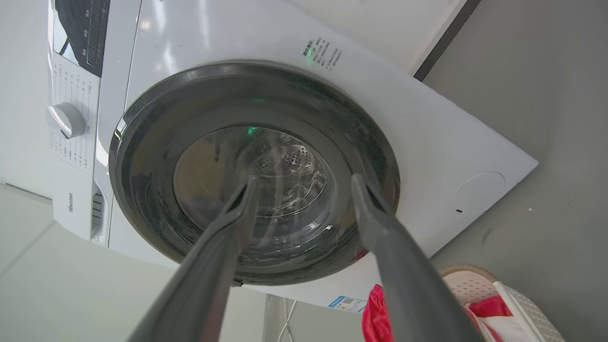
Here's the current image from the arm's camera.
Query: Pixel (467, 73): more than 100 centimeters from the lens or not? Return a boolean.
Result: false
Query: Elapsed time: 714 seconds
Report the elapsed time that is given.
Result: 714 seconds
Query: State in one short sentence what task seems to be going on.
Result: A gripper seems to be doing laundry at a front-loading machine.
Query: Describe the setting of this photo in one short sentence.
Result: It is an indoor laundry area with a smooth grey floor.
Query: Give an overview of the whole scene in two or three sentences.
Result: A white front-loading washing machine with a dark round door fills much of the tilted view. Two dark gripper fingers reach in from the bottom edge. A light-coloured basket holding red and white fabric sits at the lower right.
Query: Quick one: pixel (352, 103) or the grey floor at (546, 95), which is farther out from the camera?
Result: the grey floor at (546, 95)
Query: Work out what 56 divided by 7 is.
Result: 8
